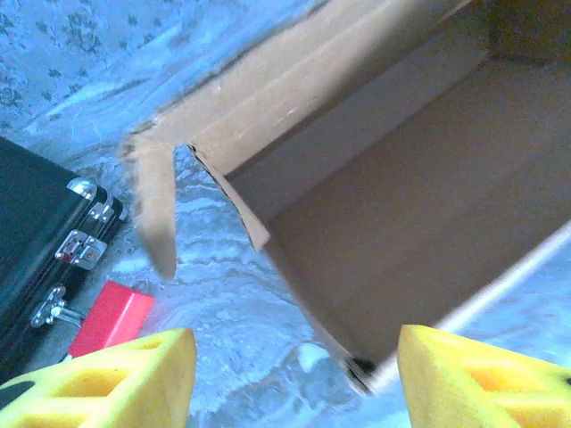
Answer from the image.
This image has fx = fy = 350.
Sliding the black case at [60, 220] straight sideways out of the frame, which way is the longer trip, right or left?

right

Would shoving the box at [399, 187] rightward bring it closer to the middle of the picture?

no

